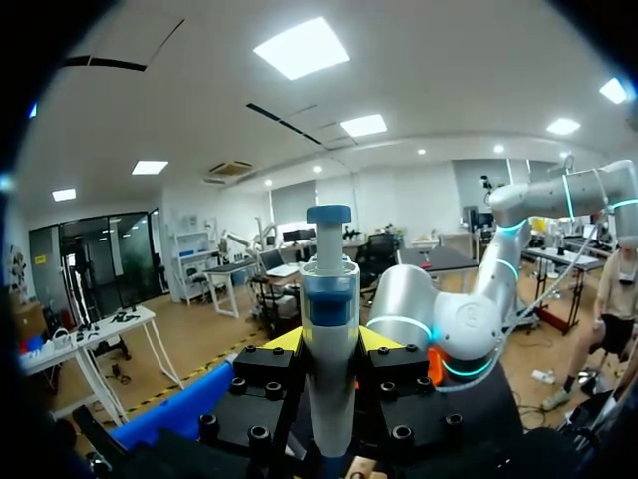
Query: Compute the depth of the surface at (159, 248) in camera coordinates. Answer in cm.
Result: 434.6
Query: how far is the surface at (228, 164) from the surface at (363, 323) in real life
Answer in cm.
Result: 352.1
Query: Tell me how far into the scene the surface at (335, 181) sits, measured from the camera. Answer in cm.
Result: 558.6
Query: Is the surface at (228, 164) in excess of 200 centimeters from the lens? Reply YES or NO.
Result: YES
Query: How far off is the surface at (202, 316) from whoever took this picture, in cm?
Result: 295.0
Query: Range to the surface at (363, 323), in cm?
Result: 231.5
